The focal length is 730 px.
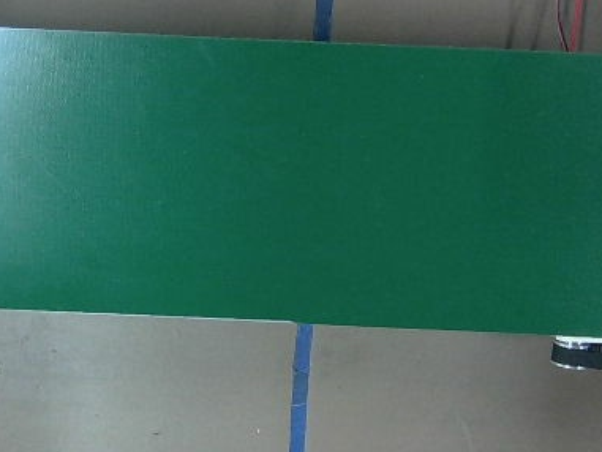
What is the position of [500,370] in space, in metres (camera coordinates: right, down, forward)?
(0.128, 0.094, 0.483)

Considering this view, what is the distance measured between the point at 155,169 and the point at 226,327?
133 mm

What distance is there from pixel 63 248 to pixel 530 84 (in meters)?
0.256

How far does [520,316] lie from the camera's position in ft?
1.320

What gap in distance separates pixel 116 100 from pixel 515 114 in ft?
0.672

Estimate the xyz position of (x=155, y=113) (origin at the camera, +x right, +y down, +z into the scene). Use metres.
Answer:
(-0.075, -0.058, 0.376)

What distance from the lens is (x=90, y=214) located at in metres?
0.381

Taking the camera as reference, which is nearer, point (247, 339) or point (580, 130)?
point (580, 130)

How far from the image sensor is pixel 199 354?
1.542ft

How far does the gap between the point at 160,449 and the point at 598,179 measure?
0.312 m

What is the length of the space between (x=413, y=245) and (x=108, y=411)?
0.230 metres

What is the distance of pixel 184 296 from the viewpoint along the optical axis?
0.389 metres

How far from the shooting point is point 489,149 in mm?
388

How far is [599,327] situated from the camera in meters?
0.406

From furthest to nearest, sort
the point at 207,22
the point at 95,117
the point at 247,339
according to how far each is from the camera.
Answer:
the point at 247,339, the point at 207,22, the point at 95,117

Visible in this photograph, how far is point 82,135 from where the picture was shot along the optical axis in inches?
14.78

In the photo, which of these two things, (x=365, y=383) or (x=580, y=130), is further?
(x=365, y=383)

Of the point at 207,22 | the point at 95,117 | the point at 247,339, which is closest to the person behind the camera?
the point at 95,117

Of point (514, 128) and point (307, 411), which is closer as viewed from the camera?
point (514, 128)

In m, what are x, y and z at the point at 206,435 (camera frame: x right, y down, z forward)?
(-0.062, 0.138, 0.478)

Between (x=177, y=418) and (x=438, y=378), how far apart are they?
6.77 inches

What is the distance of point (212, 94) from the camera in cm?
37.6

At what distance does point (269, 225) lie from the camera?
0.387 metres
